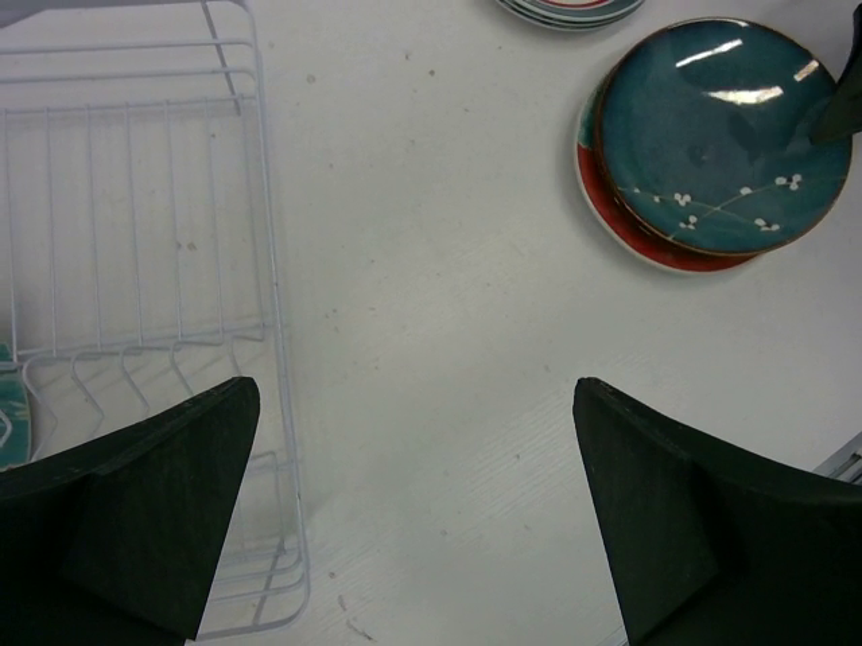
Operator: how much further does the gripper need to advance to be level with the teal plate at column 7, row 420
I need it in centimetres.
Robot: 10.2 cm
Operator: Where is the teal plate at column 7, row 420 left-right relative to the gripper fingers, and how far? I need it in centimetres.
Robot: left 29.8 cm
